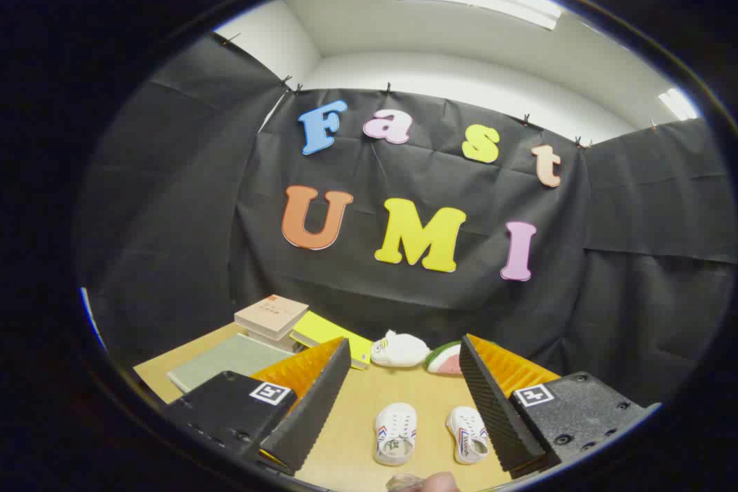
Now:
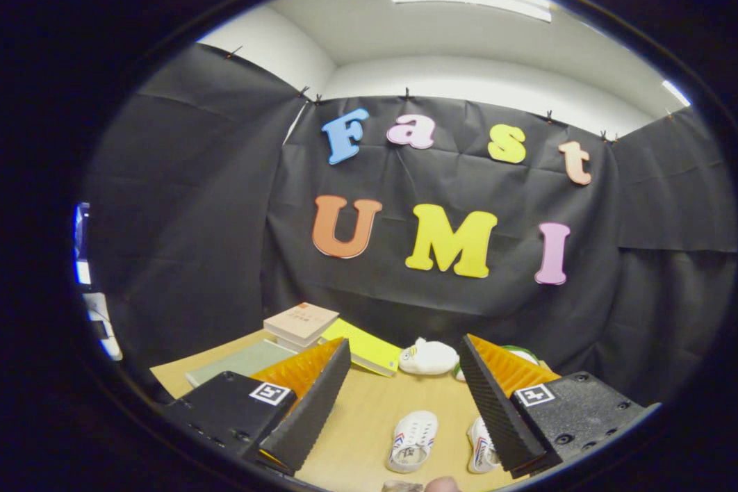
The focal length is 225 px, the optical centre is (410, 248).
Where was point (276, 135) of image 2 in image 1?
[253, 123]
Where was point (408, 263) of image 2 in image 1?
[377, 255]
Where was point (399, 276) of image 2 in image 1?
[368, 268]
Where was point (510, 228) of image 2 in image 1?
[478, 226]
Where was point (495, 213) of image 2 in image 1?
[464, 210]
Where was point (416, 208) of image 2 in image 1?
[387, 202]
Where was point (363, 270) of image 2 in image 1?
[332, 262]
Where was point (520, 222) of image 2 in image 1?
[488, 220]
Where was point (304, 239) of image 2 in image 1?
[273, 229]
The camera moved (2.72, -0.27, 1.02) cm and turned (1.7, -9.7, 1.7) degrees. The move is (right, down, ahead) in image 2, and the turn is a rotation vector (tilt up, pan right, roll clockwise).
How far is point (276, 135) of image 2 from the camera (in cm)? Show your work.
Match in image 1: (253, 123)
Lens distortion: too large to triangulate
Estimated depth ≈ 97.2 cm
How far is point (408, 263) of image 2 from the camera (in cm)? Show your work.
Match in image 1: (377, 255)
Lens distortion: small
With the camera's turn undone = (377, 255) rotated by (-1.7, 9.7, -1.7) degrees = (416, 262)
Parallax in x = 416 - 408 = 8 px, too small to triangulate
Estimated depth ≈ 94.5 cm
